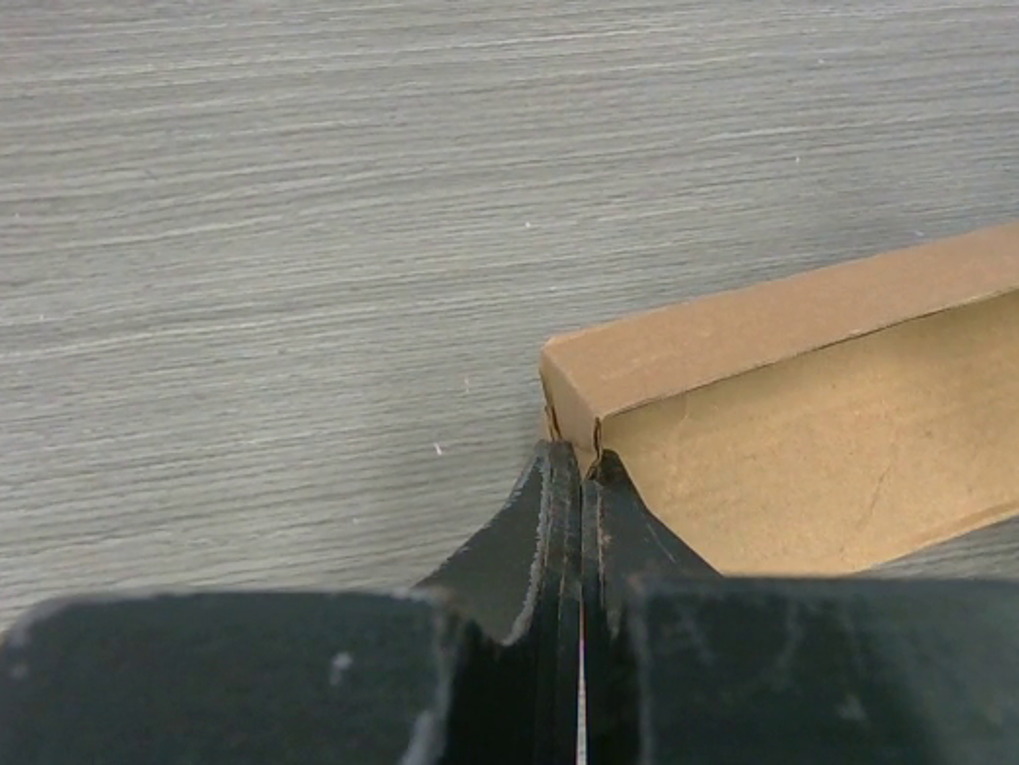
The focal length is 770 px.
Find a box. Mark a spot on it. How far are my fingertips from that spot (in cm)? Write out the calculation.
Where the fingertips would meet: pixel (579, 472), depth: about 14.9 cm
Box: pixel (836, 418), depth: about 16.1 cm
Ahead = object depth - fingertip depth = 16.1 - 14.9 = 1.2 cm
Right of the fingertips: about 5.4 cm
Down from the fingertips: about -1.0 cm
Straight-line distance = sqrt(ahead^2 + right^2 + down^2) = sqrt(1.2^2 + 5.4^2 + (-1.0)^2) = 5.6 cm
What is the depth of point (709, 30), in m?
0.31
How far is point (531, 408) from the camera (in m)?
0.25
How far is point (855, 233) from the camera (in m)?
0.28
